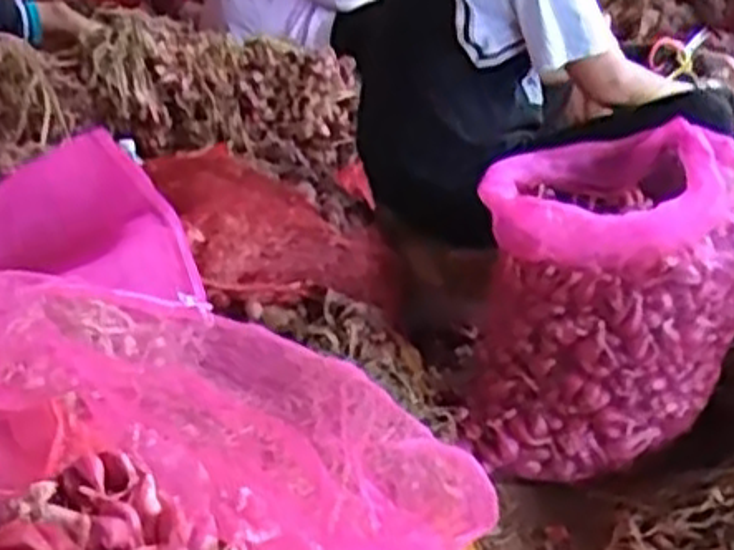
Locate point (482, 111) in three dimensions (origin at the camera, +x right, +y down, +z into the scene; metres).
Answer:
(0.176, -0.248, 1.523)

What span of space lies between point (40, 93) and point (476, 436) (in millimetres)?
1036

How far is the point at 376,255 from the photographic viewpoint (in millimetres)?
1548

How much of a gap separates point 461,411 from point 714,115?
54.8cm

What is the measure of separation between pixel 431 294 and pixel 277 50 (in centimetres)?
81.5

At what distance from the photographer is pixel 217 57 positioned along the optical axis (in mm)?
2136

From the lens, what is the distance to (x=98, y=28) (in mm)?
1957

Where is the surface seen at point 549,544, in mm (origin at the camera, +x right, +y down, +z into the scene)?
(222, 328, 1221)

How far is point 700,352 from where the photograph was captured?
49.18 inches

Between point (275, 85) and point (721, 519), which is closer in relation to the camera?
point (721, 519)

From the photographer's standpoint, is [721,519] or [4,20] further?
[4,20]

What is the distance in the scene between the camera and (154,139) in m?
2.036

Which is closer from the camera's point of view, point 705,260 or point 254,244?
point 705,260

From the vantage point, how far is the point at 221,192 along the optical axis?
1.584m

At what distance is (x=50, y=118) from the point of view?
1844mm

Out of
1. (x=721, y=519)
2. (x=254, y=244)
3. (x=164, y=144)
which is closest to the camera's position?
(x=721, y=519)

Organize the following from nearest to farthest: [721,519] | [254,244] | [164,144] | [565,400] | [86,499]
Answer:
[86,499]
[721,519]
[565,400]
[254,244]
[164,144]

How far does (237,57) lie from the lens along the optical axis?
2.100m

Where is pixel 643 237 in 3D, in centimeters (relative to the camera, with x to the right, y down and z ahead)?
(33.3, -4.5, 120.5)

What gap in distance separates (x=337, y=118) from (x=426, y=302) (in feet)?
2.306

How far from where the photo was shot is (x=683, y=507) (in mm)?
1174

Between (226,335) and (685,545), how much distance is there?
60.2cm

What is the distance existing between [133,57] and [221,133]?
233 millimetres
